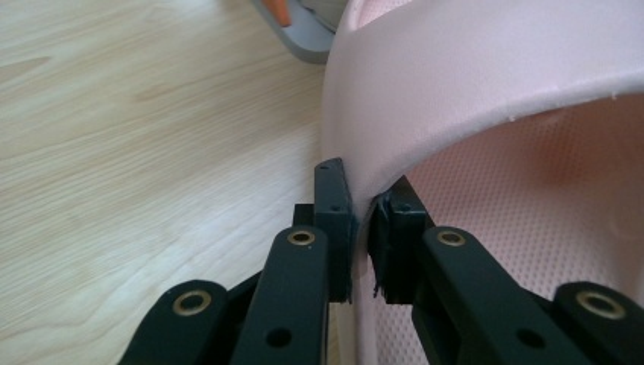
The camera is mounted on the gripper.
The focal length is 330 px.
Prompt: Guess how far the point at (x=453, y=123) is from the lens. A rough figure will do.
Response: 7 cm.

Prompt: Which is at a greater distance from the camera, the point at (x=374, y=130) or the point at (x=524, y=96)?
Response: The point at (x=374, y=130).

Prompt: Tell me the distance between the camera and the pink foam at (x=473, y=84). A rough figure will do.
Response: 8 cm.

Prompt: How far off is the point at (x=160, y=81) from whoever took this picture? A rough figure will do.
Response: 21 cm.

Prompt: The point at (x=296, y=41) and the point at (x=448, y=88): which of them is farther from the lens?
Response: The point at (x=296, y=41).

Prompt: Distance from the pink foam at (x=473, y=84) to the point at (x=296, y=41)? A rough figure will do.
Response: 17 cm.

